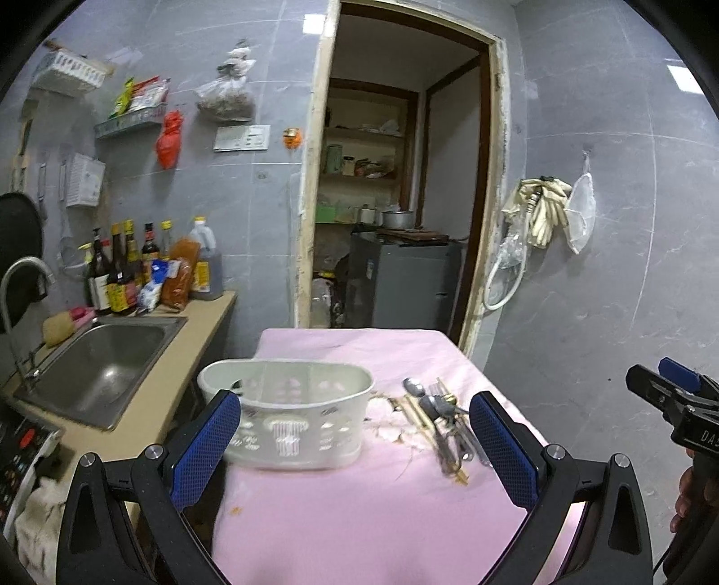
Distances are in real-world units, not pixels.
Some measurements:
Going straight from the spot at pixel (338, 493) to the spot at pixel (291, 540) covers 85 mm.
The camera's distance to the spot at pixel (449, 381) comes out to 521 mm.
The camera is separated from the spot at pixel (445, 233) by 1628 mm.
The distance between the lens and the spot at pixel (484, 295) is 926 mm.
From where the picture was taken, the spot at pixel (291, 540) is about 209 mm away.
